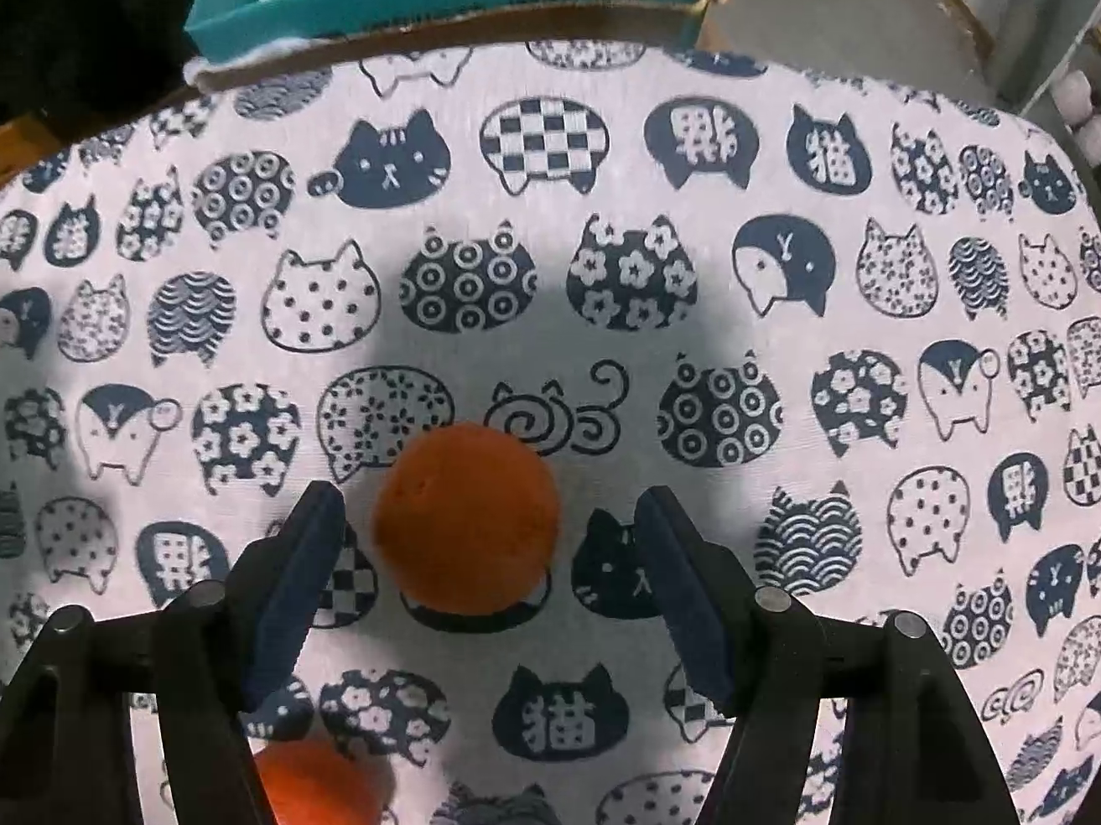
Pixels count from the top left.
**Question:** is the fruit seen at (466, 507) thinner than 2.8cm across
Return a boolean.
**Answer:** false

**Question:** Tell me the distance between the camera and the fruit seen at (466, 507).
**Answer:** 11cm from the camera.

